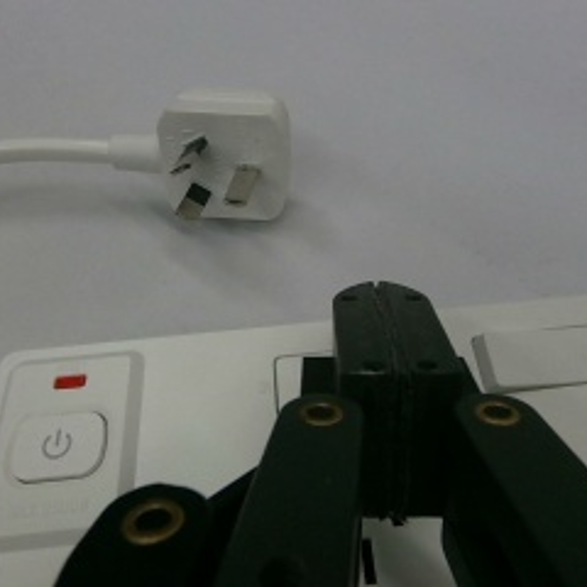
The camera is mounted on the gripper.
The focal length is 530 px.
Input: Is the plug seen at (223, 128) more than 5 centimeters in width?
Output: no
